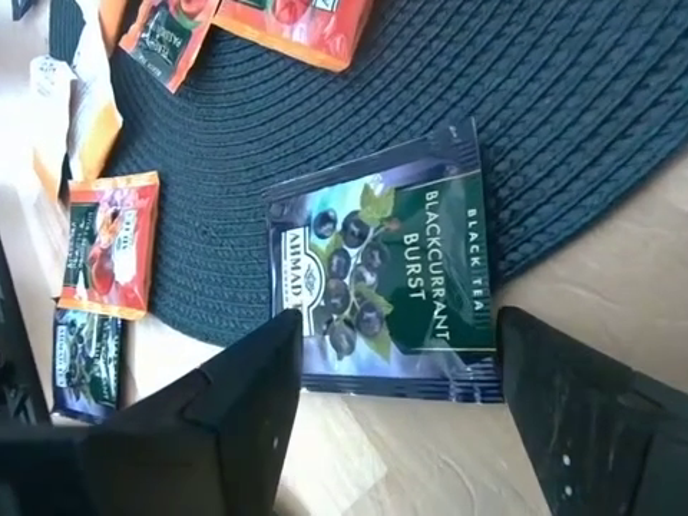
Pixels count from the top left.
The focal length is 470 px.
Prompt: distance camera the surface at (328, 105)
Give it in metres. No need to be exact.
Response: About 0.14 m.

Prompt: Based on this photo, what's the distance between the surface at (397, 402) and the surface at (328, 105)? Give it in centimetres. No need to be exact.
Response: About 9 cm.

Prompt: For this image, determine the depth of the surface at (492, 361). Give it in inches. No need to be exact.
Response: About 4 in.

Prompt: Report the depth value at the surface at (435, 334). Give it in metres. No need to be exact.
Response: About 0.11 m.

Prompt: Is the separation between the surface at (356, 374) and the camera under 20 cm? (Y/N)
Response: Y.

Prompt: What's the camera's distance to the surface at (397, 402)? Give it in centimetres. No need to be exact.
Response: About 12 cm.

